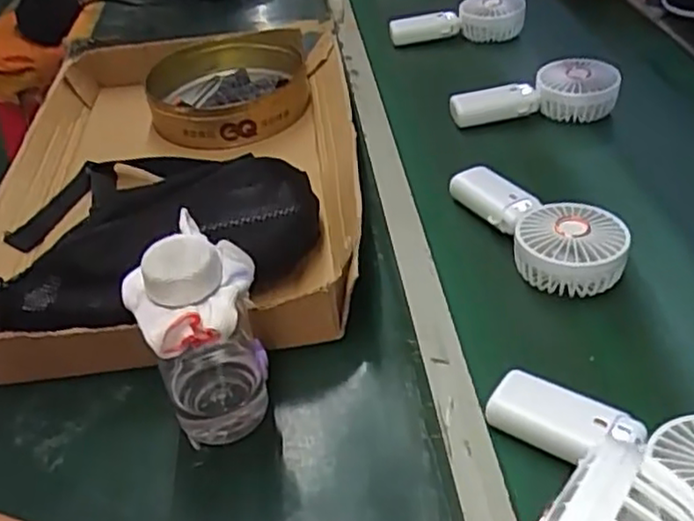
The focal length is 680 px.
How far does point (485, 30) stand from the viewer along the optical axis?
0.910 m

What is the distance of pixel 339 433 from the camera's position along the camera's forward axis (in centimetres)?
45.9

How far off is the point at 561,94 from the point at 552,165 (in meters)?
0.079

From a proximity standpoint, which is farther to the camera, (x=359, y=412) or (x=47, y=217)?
(x=47, y=217)

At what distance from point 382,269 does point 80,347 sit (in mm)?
244

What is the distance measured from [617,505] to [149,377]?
36.5 cm

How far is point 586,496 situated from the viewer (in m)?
0.221

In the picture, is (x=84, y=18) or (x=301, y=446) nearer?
(x=301, y=446)

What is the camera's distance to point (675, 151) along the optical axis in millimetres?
721

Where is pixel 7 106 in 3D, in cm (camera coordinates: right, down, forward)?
(-66.8, -30.4, 131.0)

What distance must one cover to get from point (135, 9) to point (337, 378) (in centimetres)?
74.3

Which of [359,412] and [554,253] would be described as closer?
[359,412]

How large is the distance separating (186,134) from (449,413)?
1.368 ft

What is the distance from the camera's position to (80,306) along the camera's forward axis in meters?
0.513

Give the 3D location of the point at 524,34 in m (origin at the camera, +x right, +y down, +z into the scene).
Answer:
(0.236, -0.301, 0.917)

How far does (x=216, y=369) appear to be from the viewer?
1.513 ft

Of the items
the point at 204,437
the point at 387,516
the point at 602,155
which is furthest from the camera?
the point at 602,155

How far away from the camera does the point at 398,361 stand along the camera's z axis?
19.70 inches

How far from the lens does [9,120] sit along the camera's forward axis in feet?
4.442

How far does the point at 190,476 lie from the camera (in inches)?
17.40

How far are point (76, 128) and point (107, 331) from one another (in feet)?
1.361

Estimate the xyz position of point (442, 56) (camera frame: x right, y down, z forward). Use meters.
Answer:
(0.129, -0.275, 0.923)

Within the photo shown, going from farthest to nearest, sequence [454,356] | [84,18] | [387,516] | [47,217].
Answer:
[84,18] → [47,217] → [454,356] → [387,516]
